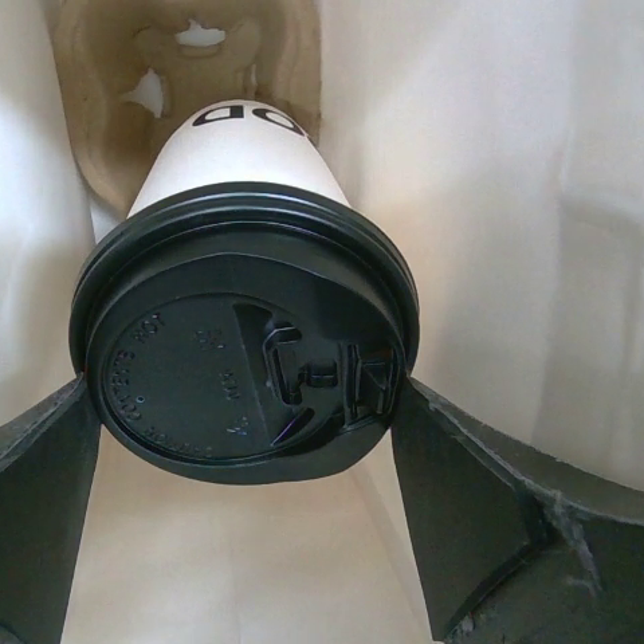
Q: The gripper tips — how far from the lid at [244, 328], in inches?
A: About 1.1 inches
